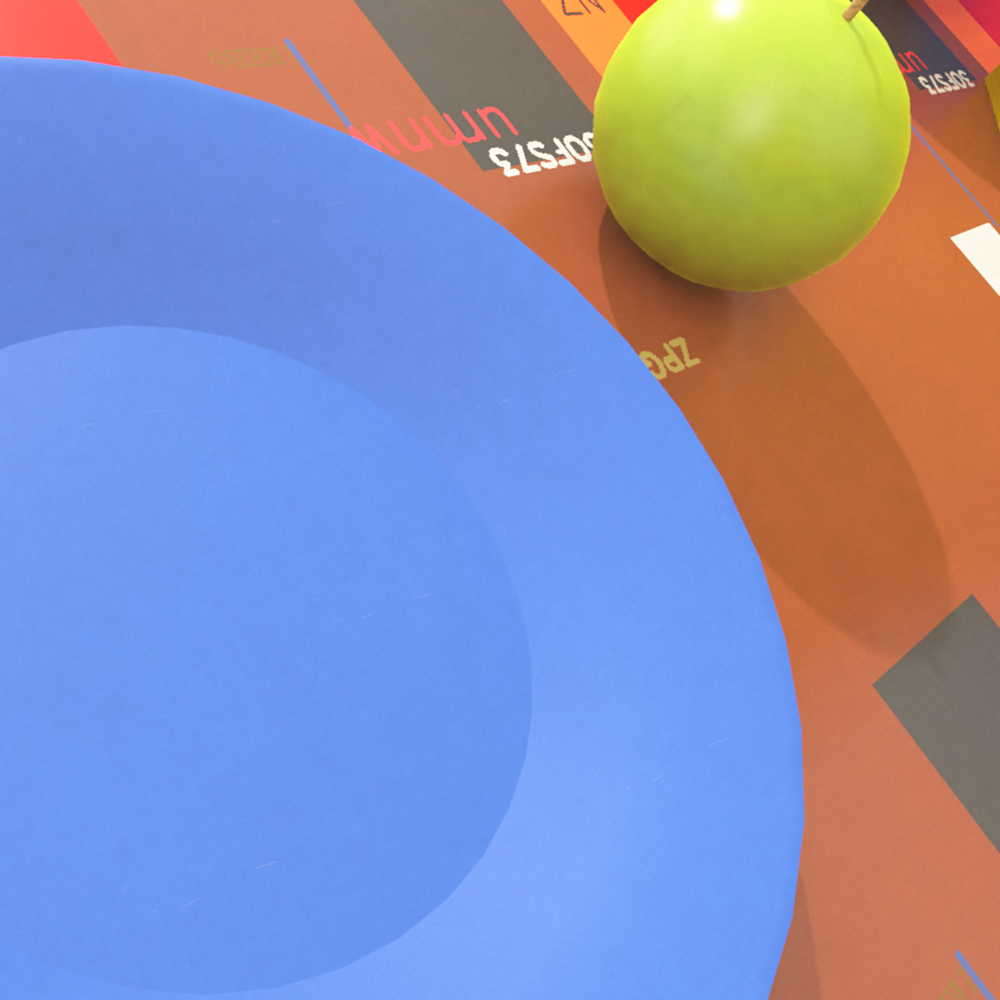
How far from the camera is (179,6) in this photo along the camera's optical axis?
25.1 cm

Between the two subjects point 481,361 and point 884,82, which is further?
point 884,82

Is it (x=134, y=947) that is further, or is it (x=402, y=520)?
(x=402, y=520)

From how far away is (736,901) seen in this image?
0.173 meters

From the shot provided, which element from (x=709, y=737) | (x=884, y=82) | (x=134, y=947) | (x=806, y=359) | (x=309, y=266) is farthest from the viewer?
(x=806, y=359)

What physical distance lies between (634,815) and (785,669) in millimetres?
39

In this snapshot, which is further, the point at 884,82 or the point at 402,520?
the point at 884,82

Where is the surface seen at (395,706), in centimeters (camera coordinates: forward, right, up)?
(18.2, -1.6, -3.2)

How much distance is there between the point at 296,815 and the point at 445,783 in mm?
25

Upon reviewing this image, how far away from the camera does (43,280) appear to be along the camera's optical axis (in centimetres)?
18.7

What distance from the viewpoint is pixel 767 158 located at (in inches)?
9.44

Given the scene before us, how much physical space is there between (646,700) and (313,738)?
5.8 cm

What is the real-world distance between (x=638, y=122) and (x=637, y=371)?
63 mm

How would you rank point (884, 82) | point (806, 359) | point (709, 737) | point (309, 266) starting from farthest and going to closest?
point (806, 359), point (884, 82), point (309, 266), point (709, 737)

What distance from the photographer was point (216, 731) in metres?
0.165

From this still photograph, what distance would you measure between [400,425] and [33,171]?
0.074 metres

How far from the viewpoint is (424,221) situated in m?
0.221

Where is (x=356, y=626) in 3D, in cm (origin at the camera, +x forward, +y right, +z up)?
(18.6, -2.3, -2.0)

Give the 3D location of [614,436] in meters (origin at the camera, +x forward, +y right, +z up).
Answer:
(0.219, 0.022, 0.012)

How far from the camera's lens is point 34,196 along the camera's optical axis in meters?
0.188

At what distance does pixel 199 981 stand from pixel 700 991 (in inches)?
2.70

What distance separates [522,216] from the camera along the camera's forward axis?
10.68 inches

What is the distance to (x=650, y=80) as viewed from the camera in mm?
247
